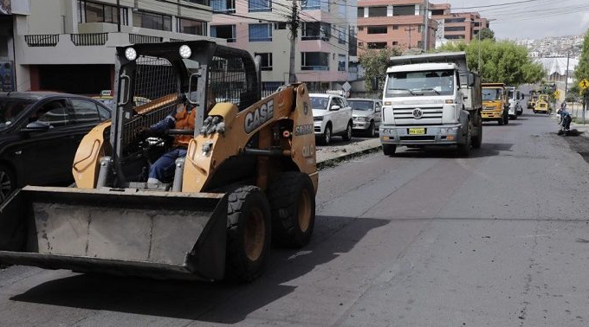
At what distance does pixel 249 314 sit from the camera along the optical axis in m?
4.70

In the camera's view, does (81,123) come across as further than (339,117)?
No

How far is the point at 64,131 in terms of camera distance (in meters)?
9.27

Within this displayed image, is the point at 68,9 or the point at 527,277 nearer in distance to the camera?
the point at 527,277

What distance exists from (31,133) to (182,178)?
456cm

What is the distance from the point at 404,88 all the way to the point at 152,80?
1137cm

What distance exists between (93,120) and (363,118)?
16.5m

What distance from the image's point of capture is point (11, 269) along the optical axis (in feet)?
19.6

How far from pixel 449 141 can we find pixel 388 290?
1143 cm

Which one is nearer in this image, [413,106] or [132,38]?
[413,106]

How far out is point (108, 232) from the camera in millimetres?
4954

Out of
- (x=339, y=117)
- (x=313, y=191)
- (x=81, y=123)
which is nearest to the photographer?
(x=313, y=191)

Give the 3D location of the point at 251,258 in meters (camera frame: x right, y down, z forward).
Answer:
(-0.39, 0.86, 5.36)

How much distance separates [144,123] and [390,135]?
37.5 ft

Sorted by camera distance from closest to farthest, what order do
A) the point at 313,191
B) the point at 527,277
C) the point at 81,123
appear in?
1. the point at 527,277
2. the point at 313,191
3. the point at 81,123

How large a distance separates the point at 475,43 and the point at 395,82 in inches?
2381

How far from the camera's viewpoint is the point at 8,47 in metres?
30.7

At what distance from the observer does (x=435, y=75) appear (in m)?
16.5

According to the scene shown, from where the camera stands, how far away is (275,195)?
20.8 ft

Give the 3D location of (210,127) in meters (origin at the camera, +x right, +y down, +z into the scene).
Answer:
(-0.76, -0.32, 5.28)

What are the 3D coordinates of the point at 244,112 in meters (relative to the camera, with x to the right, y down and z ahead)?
(-0.49, -0.50, 5.77)

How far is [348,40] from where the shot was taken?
219 ft

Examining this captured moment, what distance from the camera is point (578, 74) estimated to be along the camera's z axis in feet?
207
